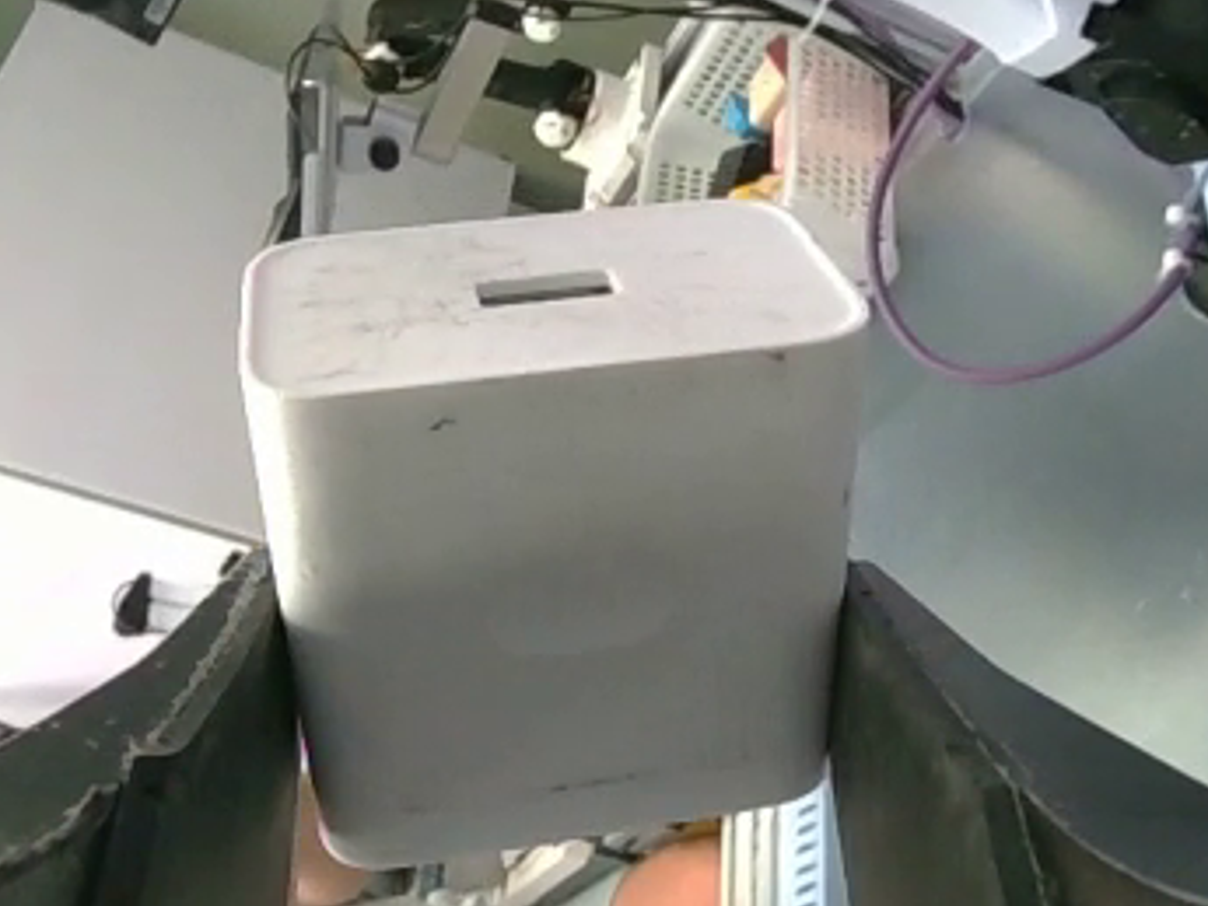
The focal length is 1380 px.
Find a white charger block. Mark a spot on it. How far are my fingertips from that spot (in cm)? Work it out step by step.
Where the fingertips would meet: pixel (578, 568), depth ~ 14.9 cm
White charger block: pixel (554, 442), depth ~ 11.2 cm
Forward = object depth - fingertip depth = 11.2 - 14.9 = -3.7 cm
Right of the fingertips ~ -0.2 cm
Down from the fingertips ~ -1.5 cm
Distance = sqrt(forward**2 + right**2 + down**2) = sqrt((-3.7)**2 + (-0.2)**2 + (-1.5)**2) = 4.0 cm
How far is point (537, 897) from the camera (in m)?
1.11
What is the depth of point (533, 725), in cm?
12.7
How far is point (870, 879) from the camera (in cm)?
10.3
